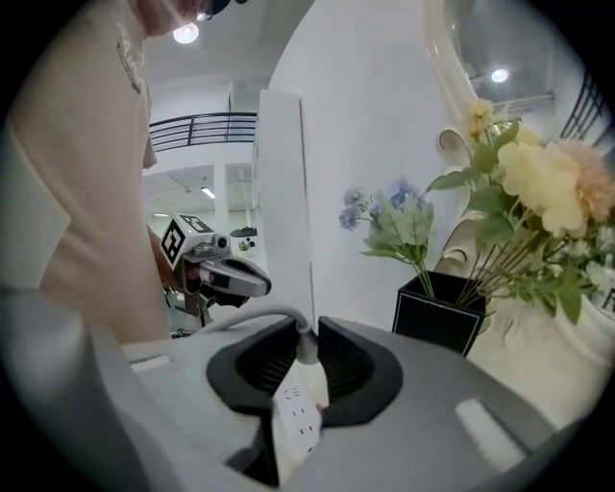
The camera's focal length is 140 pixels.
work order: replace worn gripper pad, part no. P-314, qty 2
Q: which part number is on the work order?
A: P-314
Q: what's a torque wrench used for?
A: it's used to tighten a bolt or nut to a set amount of torque.
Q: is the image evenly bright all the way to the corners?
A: no, the corners go dark because of the round fisheye-style view.
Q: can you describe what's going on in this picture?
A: a gripper with black fingers is in the foreground, with a grey cable's end between them and a white power strip just below. a person in a light-coloured top stands on the left near another device with black and white square markers on it. on the right there are artificial-looking flowers in front of a mirror with a pale curvy frame.
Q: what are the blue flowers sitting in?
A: they're in a black angular pot, along with some other stems.
Q: Ranking pixel (207,136) and pixel (182,180) by distance from the camera, which comes out farther?
A: pixel (182,180)
